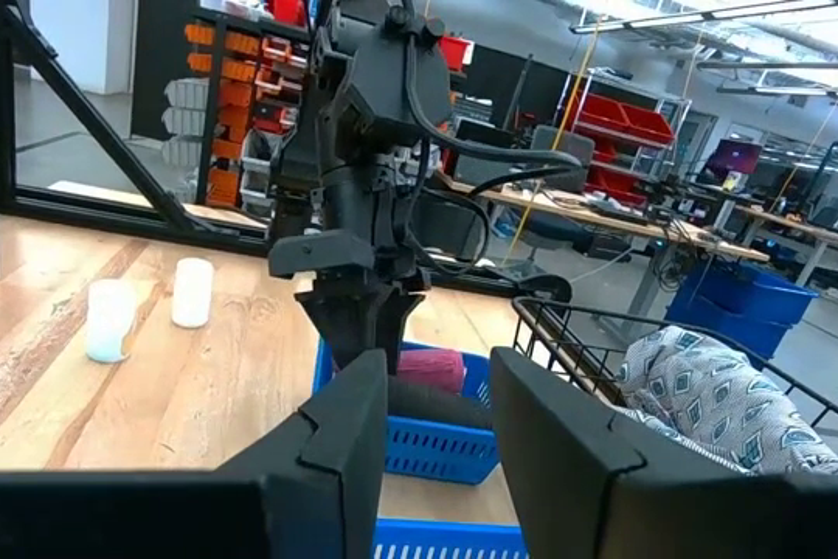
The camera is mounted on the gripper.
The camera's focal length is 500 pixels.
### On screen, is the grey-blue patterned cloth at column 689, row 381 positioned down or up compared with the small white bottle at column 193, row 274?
down

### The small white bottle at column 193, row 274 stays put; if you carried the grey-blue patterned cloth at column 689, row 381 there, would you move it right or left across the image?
left

